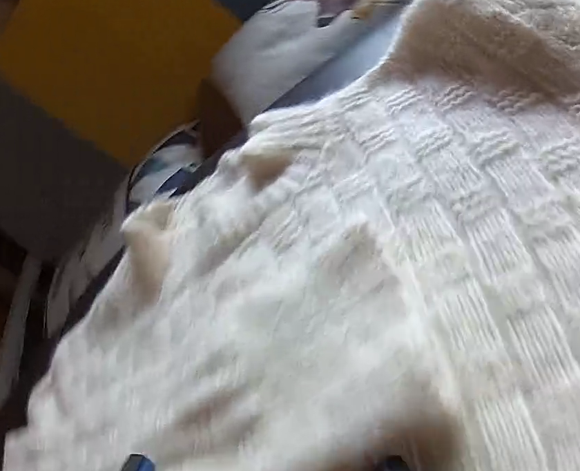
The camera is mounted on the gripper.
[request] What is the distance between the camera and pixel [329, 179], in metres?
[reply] That's 0.200 metres.
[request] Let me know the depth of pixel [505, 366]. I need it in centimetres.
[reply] Its depth is about 10.1 centimetres.
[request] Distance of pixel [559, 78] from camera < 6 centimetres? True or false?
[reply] False.
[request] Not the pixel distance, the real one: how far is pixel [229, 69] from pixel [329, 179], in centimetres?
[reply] They're about 54.7 centimetres apart.
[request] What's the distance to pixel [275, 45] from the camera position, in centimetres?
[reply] It's about 59.1 centimetres away.
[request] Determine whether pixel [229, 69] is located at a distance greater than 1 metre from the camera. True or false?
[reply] False.
